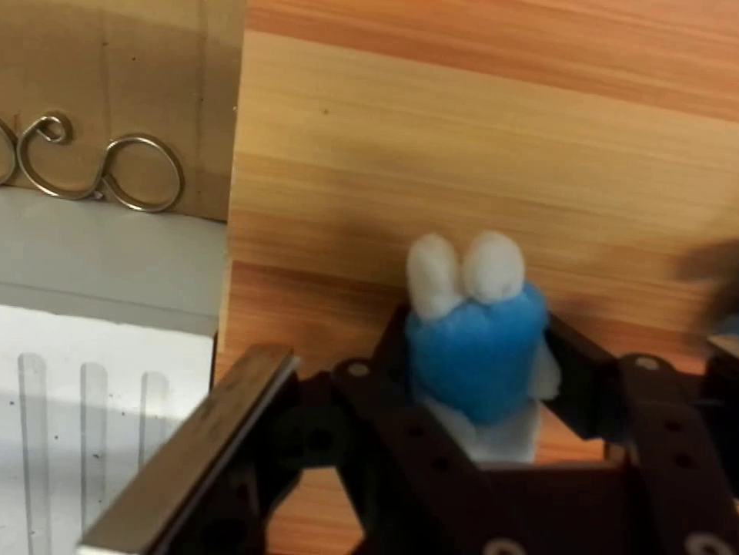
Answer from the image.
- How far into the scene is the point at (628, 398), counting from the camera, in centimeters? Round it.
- Looks like 10 centimeters.
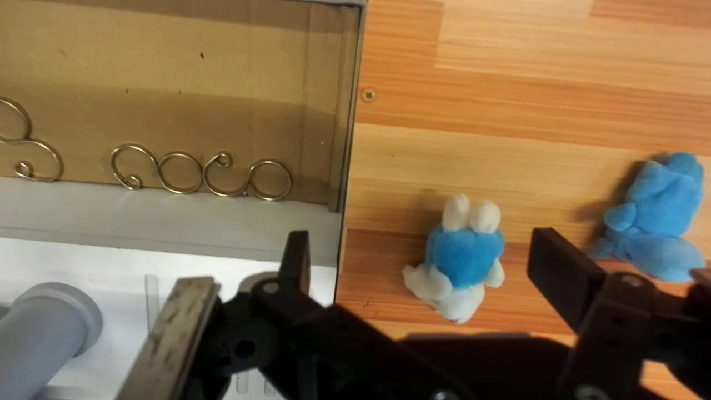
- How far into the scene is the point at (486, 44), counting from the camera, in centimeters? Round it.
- Looks like 20 centimeters.
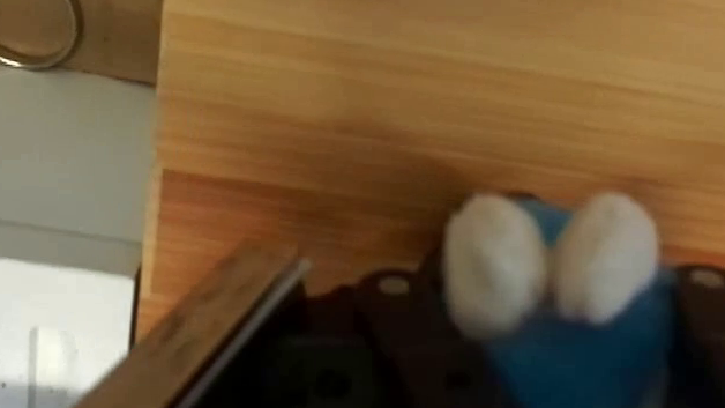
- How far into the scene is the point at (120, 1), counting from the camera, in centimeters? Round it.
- Looks like 25 centimeters.
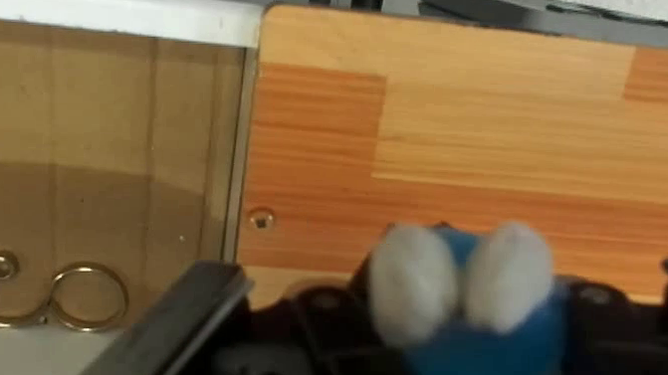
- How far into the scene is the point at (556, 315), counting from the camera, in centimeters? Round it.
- Looks like 13 centimeters.
